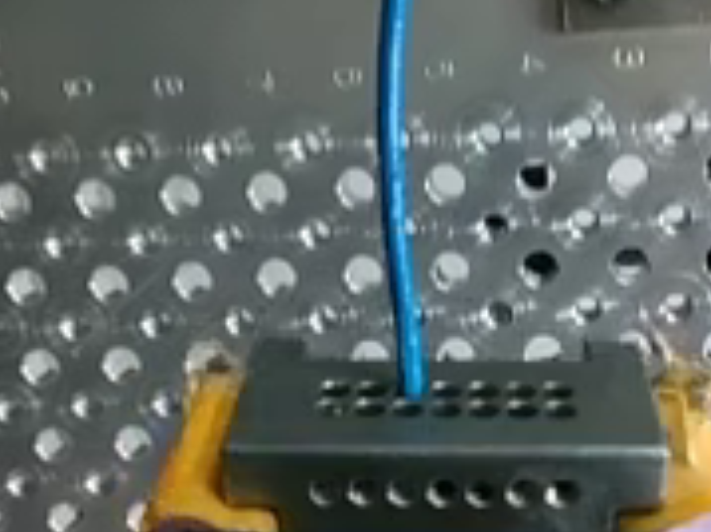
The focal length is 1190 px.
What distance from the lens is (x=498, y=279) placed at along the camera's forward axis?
268 mm

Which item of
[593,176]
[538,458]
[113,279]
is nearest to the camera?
[538,458]

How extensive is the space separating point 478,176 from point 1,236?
113 mm

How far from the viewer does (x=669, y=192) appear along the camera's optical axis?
0.26m

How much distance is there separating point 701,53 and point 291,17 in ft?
0.29

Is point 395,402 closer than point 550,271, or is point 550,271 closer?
point 395,402

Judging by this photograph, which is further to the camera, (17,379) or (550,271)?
(17,379)

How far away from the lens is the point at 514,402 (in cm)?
11.9

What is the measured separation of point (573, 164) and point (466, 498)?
15.7cm

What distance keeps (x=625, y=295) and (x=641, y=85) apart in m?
0.05

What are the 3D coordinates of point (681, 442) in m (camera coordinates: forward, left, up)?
(0.121, -0.034, -0.018)

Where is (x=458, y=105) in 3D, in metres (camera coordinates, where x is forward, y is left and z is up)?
(0.260, -0.023, 0.035)

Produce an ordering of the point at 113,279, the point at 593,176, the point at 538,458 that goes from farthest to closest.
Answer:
the point at 113,279, the point at 593,176, the point at 538,458

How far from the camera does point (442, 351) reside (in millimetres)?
275

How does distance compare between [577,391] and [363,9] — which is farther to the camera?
[363,9]

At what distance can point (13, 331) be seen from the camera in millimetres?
292

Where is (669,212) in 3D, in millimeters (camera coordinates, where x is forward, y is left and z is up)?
(260, -69, 12)

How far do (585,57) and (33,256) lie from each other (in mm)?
135

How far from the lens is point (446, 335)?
27.4 centimetres

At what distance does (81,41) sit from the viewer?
0.27 metres

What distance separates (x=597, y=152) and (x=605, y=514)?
0.16 m

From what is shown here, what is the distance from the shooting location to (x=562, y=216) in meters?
0.26

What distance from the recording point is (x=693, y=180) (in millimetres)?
255
